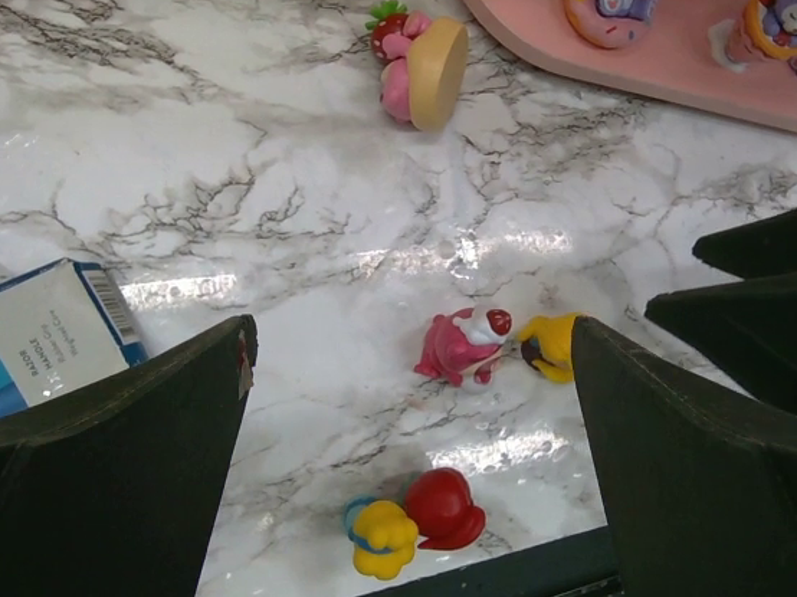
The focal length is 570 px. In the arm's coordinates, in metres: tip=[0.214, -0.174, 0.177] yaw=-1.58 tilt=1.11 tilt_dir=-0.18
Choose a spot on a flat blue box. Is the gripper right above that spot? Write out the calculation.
Flat blue box: at (43, 343)
Where the gripper would land: (323, 356)
Gap right in the image ≈ -0.122 m
Gap up in the image ≈ 0.003 m
Image right, in the arm's axes = (cos(yaw), sin(yaw)) = (cos(-1.58), sin(-1.58)) = (-0.009, -1.000)
Image up, in the arm's axes = (-sin(yaw), cos(yaw)) = (1.000, -0.009)
Move = gap right * image right + gap up * image up = -0.122 * (-0.009, -1.000) + 0.003 * (1.000, -0.009) = (0.004, 0.122) m
Goal = tip + move = (0.214, -0.174) + (0.004, 0.122) = (0.218, -0.052) m
Length of the move = sqrt(0.004^2 + 0.122^2) = 0.122 m
Lined up (within 0.02 m)? 0.122 >= 0.02, so no
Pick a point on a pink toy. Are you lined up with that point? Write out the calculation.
Pink toy: at (463, 345)
Where the gripper would land: (323, 356)
Gap right in the image ≈ 0.059 m
Gap up in the image ≈ 0.004 m
Image right, in the arm's axes = (cos(yaw), sin(yaw)) = (cos(-1.58), sin(-1.58)) = (-0.009, -1.000)
Image up, in the arm's axes = (-sin(yaw), cos(yaw)) = (1.000, -0.009)
Move = gap right * image right + gap up * image up = 0.059 * (-0.009, -1.000) + 0.004 * (1.000, -0.009) = (0.003, -0.059) m
Goal = tip + move = (0.214, -0.174) + (0.003, -0.059) = (0.217, -0.233) m
Length of the move = sqrt(0.003^2 + (-0.059)^2) = 0.059 m
Lined up (within 0.02 m)? 0.059 >= 0.02, so no
